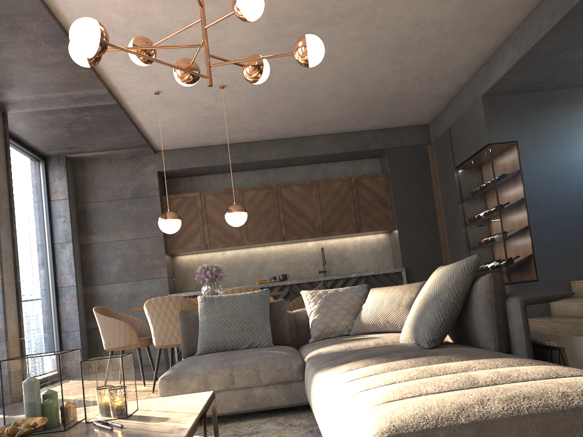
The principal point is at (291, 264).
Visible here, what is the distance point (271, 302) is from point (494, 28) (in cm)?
353

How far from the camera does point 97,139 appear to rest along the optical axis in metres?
6.44

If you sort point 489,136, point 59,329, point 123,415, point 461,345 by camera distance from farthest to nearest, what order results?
point 59,329 > point 489,136 > point 461,345 > point 123,415

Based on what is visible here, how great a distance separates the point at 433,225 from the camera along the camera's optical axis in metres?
7.40

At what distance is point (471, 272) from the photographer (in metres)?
2.33

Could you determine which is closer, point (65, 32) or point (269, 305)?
point (269, 305)

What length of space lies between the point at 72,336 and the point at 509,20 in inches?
248

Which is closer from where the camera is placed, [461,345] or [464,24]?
[461,345]

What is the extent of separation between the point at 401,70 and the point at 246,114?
195cm

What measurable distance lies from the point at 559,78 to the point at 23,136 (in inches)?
246

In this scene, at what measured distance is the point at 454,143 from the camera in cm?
671

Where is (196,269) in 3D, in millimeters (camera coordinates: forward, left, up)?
(7692, 1450, -83)

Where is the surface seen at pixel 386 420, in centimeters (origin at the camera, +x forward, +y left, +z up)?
(125, -24, -39)

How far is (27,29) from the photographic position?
3.93 meters

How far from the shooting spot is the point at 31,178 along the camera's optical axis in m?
6.46

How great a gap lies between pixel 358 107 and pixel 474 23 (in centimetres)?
201

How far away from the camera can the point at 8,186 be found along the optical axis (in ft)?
17.3

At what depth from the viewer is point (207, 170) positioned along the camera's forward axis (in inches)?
299

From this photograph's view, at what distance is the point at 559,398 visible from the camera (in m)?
1.25

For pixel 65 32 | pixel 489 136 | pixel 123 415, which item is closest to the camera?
pixel 123 415

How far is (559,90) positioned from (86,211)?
634cm

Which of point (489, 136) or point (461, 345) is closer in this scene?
point (461, 345)

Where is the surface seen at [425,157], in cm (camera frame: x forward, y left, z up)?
(747, -198, 159)
